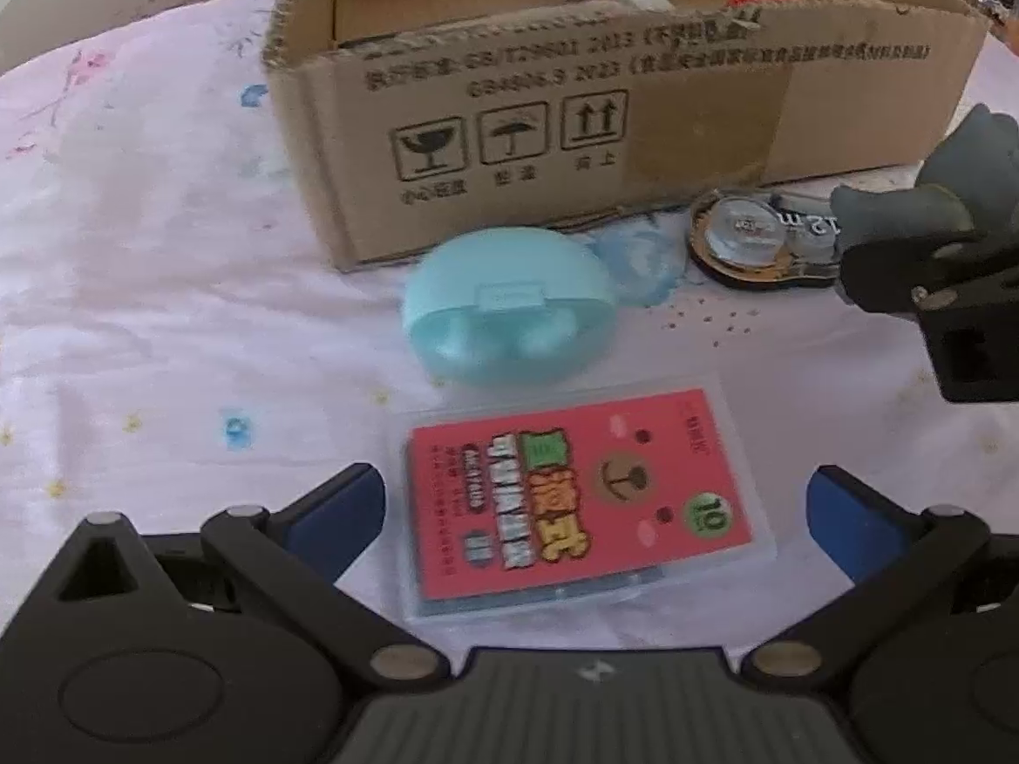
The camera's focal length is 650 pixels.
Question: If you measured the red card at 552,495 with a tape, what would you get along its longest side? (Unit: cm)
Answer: 7.7

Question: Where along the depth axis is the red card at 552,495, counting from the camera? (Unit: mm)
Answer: 148

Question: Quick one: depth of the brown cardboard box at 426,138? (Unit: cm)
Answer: 16.7

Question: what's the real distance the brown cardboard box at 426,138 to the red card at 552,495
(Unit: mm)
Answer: 99

